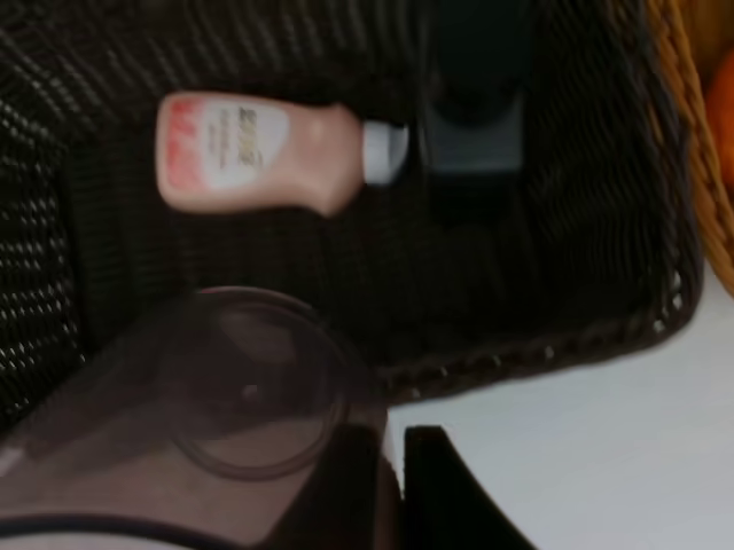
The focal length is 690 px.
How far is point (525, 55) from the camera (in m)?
0.199
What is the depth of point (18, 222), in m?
0.315
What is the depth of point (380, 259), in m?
0.331
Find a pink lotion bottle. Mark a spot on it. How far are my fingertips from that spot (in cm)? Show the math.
Where the fingertips would meet: pixel (392, 447), depth ≈ 12.4 cm
Pink lotion bottle: pixel (233, 154), depth ≈ 30.5 cm
Forward = object depth - fingertip depth = 30.5 - 12.4 = 18.1 cm
Right of the fingertips ≈ -6.5 cm
Down from the fingertips ≈ -8.5 cm
Straight-line distance = √(forward² + right² + down²) = √(18.1² + (-6.5)² + (-8.5)²) = 21.0 cm
